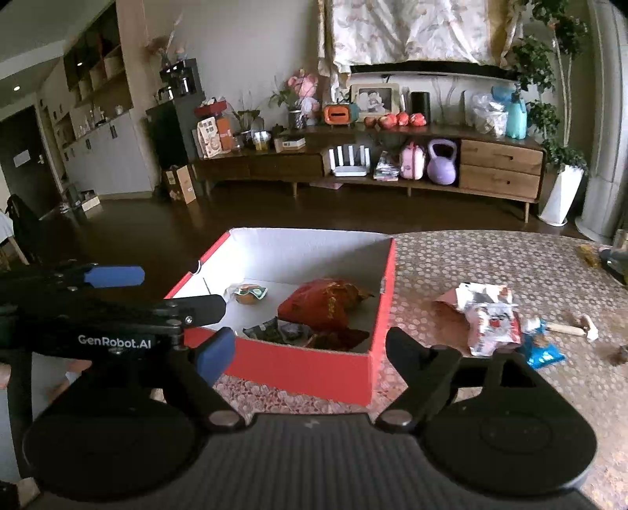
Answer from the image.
Q1. Point (x=80, y=242) is how far from the camera? (in meters) No need to be exact.
A1. 2.3 metres.

Q2. Of point (x=324, y=294) and point (x=201, y=64), which sits deeper in the scene?
A2. Point (x=201, y=64).

Q3. Give me the range from the camera to point (x=283, y=118). (in meters) No need to be exact.
A3. 2.1 metres.

Q4. In this picture, how far from the camera is point (x=508, y=132)? (in meters) No need to be exact.
A4. 1.3 metres.

Q5. Would you say point (x=201, y=126) is behind point (x=110, y=132), depth-wise, from the camera's view? (Y/N)
A5. N.

